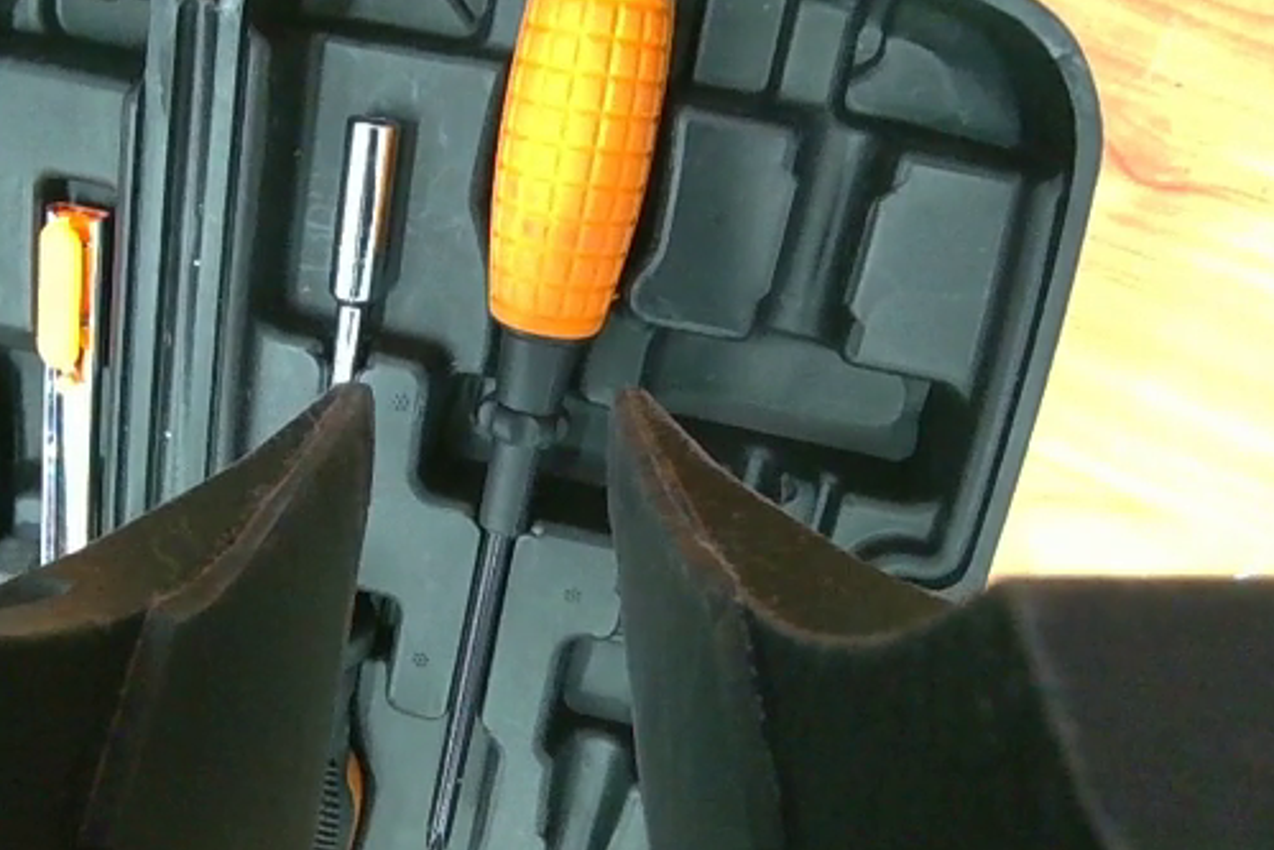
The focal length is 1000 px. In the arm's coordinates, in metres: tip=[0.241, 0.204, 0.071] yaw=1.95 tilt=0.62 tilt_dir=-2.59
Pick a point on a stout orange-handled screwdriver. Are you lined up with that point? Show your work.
Stout orange-handled screwdriver: at (578, 146)
Where the gripper would land, going straight down: (518, 344)
Offset right in the image ~ 0.011 m
Offset up in the image ~ 0.036 m
Image right, in the arm's axes = (cos(yaw), sin(yaw)) = (cos(1.95), sin(1.95)) = (-0.370, 0.929)
Image up, in the arm's axes = (-sin(yaw), cos(yaw)) = (-0.929, -0.370)
Move = offset right * image right + offset up * image up = 0.011 * (-0.370, 0.929) + 0.036 * (-0.929, -0.370) = (-0.038, -0.003) m
Goal = tip + move = (0.241, 0.204) + (-0.038, -0.003) = (0.203, 0.201) m
Distance to move = sqrt((-0.038)**2 + (-0.003)**2) = 0.038 m
Lined up (within 0.02 m)? 0.038 >= 0.02, so no
